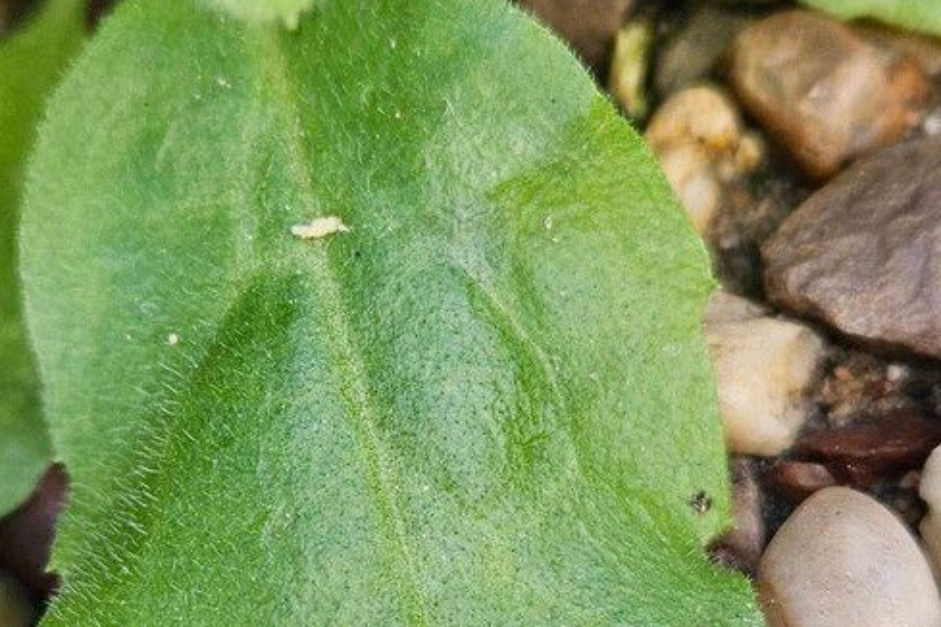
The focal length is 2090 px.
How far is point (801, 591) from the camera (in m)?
0.13
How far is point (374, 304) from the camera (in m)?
0.14
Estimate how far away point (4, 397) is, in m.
0.16
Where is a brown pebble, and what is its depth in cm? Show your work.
Location: (824, 87)
Endpoints: (732, 50), (915, 124)
Span in the image = √((915 - 732)² + (124 - 50)²) = 197 px
Physical span ≈ 1.4 cm
Depth = focal length × physical span / span in the image = 2090 × 1.4 / 197 = 14.9 cm
